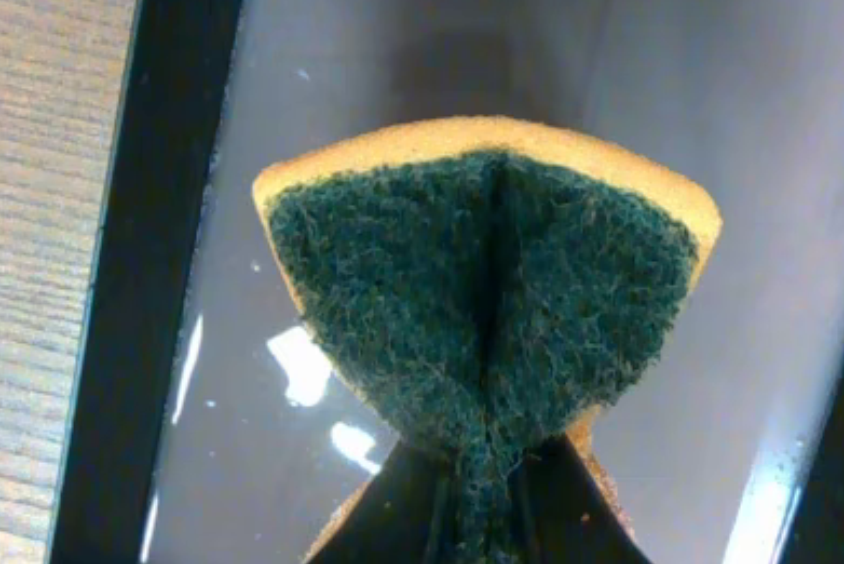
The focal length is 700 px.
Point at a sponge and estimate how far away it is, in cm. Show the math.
Position in the image: (491, 245)
Edges: (354, 390), (683, 180)
Apparent size = √((683 - 354)² + (390 - 180)²) = 390 px
Physical size ≈ 4.8 cm
Distance = focal length · physical size / apparent size = 700 · 4.8 / 390 = 8.6 cm
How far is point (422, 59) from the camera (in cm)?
17.3
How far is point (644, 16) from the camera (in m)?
0.17
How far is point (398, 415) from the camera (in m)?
0.08
